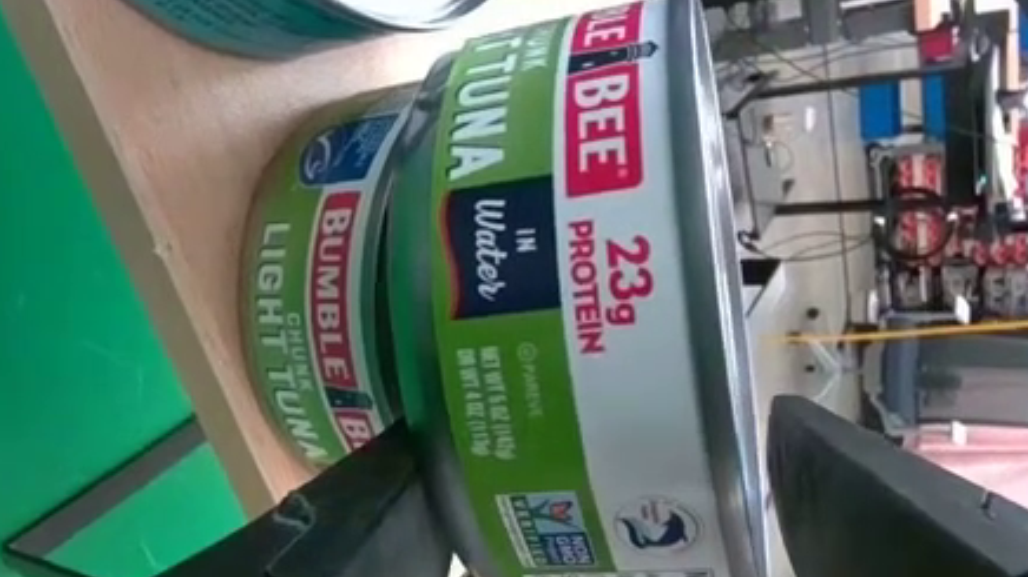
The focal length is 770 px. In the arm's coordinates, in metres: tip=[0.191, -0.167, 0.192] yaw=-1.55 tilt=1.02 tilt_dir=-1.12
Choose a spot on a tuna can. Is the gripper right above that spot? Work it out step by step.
Tuna can: at (567, 290)
Where the gripper would land: (16, 368)
Gap right in the image ≈ -0.025 m (as if seen from straight overhead; perspective puts the point's pixel right of the landing spot)
Gap up in the image ≈ 0.021 m
Image right, in the arm's axes = (cos(yaw), sin(yaw)) = (cos(-1.55), sin(-1.55)) = (0.021, -1.000)
Image up, in the arm's axes = (-sin(yaw), cos(yaw)) = (1.000, 0.021)
Move = gap right · image right + gap up · image up = -0.025 · (0.021, -1.000) + 0.021 · (1.000, 0.021) = (0.020, 0.025) m
Target = tip + move = (0.191, -0.167) + (0.020, 0.025) = (0.211, -0.142) m
Length of the move = √(0.020² + 0.025²) = 0.032 m
Lined up (within 0.02 m)? 0.032 ≥ 0.02, so no
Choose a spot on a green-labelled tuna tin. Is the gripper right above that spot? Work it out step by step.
Green-labelled tuna tin: at (314, 319)
Where the gripper would land: (16, 368)
Gap right in the image ≈ -0.023 m (as if seen from straight overhead; perspective puts the point's pixel right of the landing spot)
Gap up in the image ≈ 0.016 m
Image right, in the arm's axes = (cos(yaw), sin(yaw)) = (cos(-1.55), sin(-1.55)) = (0.021, -1.000)
Image up, in the arm's axes = (-sin(yaw), cos(yaw)) = (1.000, 0.021)
Move = gap right · image right + gap up · image up = -0.023 · (0.021, -1.000) + 0.016 · (1.000, 0.021) = (0.016, 0.023) m
Target = tip + move = (0.191, -0.167) + (0.016, 0.023) = (0.207, -0.144) m
Length of the move = √(0.016² + 0.023²) = 0.028 m
Lined up (within 0.02 m)? 0.028 ≥ 0.02, so no
